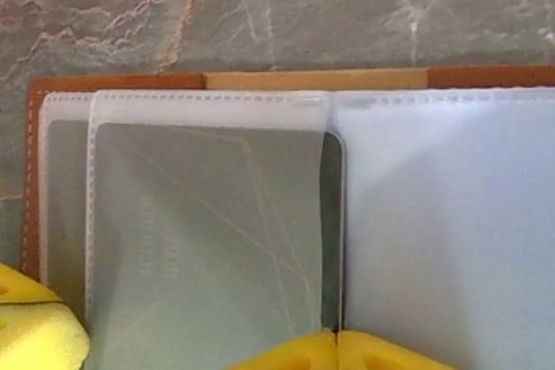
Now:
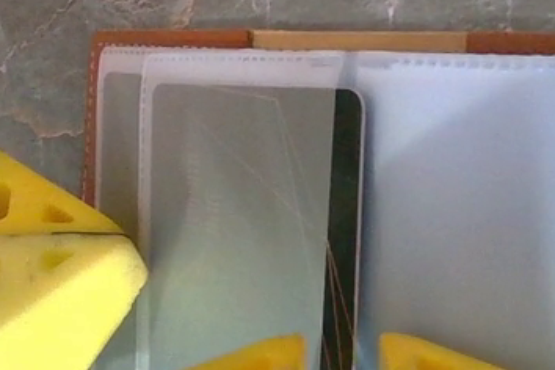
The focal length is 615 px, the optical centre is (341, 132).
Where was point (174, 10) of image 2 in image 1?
[159, 47]
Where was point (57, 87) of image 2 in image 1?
[20, 142]
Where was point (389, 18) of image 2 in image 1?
[412, 34]
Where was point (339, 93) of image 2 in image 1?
moved
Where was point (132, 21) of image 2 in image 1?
[109, 63]
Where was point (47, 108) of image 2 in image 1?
[9, 167]
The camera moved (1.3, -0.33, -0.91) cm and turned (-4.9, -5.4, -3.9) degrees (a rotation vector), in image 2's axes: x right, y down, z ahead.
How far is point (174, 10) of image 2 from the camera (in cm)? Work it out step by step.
Same point in image 1: (159, 47)
Lens distortion: small
With the camera's turn undone = (159, 47) rotated by (4.9, 5.4, 3.9) degrees = (226, -15)
Disparity in x = 226 - 174 = 52 px
Pixels from centre = 226 - 341 = -115 px
Depth = (focal length × move right - pixels from centre × move ahead) / disparity = (615 × 1.3 - (-115) × (-0.91)) / 52 = (799.5 - 104.65) / 52 = 694.85 / 52 = 13.4 cm
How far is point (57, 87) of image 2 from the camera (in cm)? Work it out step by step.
Same point in image 1: (20, 142)
Lens distortion: small
With the camera's turn undone = (20, 142) rotated by (4.9, 5.4, 3.9) degrees = (91, 71)
Disparity in x = 91 - 57 = 34 px
Pixels from centre = 91 - 341 = -250 px
Depth = (focal length × move right - pixels from centre × move ahead) / disparity = (615 × 1.3 - (-250) × (-0.91)) / 34 = (799.5 - 227.5) / 34 = 572 / 34 = 16.8 cm
